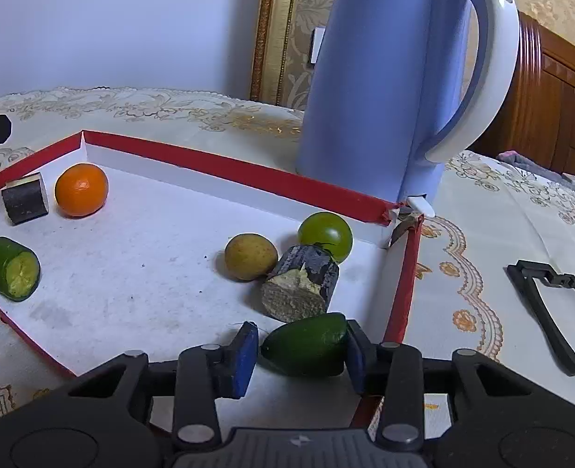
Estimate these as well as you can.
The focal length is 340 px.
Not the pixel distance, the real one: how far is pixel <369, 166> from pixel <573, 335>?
About 21.9 centimetres apart.

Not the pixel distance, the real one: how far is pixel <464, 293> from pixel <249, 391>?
About 16.4 centimetres apart.

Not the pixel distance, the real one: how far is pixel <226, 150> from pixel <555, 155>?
About 93.5 centimetres apart.

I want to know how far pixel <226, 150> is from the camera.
Roughly 37.3 centimetres.

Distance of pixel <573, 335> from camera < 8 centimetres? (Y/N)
N

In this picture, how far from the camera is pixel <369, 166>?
28.3 centimetres from the camera.

